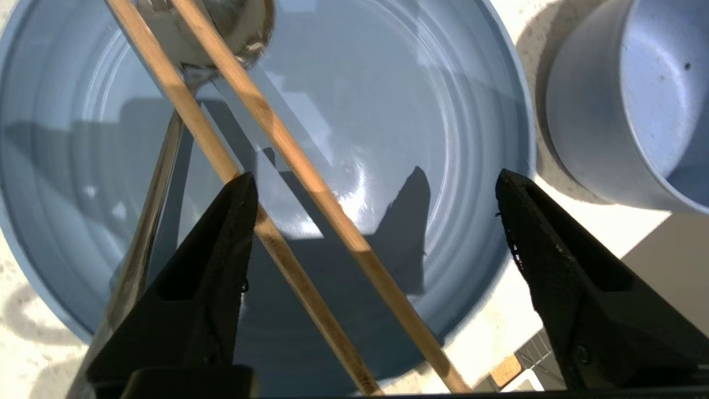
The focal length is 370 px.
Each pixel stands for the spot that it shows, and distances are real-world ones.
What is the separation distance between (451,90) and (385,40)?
4.1 centimetres

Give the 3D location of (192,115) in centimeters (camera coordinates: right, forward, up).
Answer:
(-5.5, 12.4, 2.9)

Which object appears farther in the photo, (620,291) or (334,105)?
(334,105)

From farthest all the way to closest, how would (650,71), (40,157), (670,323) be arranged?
(650,71)
(40,157)
(670,323)

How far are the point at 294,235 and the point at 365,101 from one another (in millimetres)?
75

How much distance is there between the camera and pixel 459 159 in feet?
0.585

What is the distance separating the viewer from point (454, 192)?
0.579 ft

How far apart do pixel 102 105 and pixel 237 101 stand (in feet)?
0.177

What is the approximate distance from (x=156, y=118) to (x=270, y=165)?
53 mm

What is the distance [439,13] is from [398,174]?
0.079 meters

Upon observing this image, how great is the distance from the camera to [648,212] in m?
0.217

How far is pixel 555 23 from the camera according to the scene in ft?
0.648

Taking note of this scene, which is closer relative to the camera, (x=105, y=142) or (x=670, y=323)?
(x=670, y=323)

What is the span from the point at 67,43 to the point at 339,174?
119 millimetres

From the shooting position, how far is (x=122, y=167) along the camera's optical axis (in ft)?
0.507

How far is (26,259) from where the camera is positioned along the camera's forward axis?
0.120 m

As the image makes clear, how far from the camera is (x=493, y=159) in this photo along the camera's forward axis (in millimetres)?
172

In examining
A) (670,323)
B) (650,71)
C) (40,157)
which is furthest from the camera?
(650,71)

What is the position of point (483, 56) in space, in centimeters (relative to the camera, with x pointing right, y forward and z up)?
(6.0, 17.1, 6.7)

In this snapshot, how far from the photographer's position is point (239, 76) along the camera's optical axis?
131 millimetres

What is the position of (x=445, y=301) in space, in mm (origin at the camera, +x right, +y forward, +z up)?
(40, 161, -45)

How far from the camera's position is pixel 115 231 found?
14.9cm

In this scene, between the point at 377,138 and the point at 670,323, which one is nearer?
the point at 670,323
